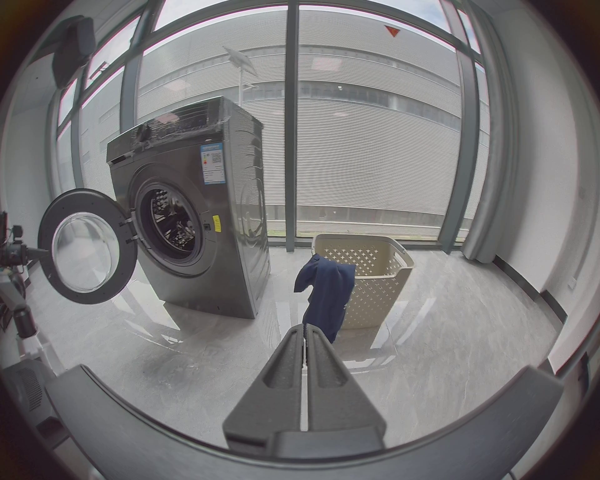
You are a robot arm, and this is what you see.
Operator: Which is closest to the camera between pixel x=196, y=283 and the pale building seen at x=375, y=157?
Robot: Pixel x=196, y=283 sits closer.
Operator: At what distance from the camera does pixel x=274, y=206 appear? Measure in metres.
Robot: The camera is 1.211m from pixel x=274, y=206.
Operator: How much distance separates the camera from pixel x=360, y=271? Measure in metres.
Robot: Roughly 0.800m from the viewpoint.
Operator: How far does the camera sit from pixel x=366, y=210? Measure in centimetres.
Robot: Around 126.8cm.
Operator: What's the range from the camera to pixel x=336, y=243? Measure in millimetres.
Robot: 746mm from the camera.
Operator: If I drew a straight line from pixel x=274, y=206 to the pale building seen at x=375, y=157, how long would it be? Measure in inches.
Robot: Roughly 33.3in in a straight line.
